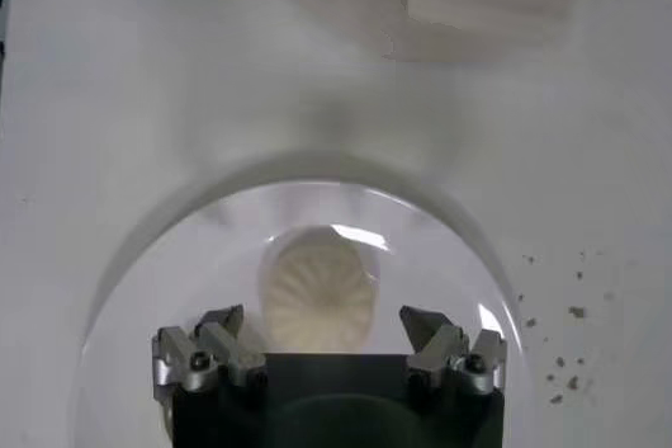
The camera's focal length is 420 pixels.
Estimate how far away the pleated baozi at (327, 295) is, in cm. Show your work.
Real size ≈ 8.1 cm
Edges: (263, 295), (375, 295)
Apparent size = 375 − 263 = 112 px
Distance from the camera = focal length × real size / apparent size = 420 × 8.1 / 112 = 30.4 cm
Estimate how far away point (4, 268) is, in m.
0.282
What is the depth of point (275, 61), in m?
0.308
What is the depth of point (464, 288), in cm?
30.2
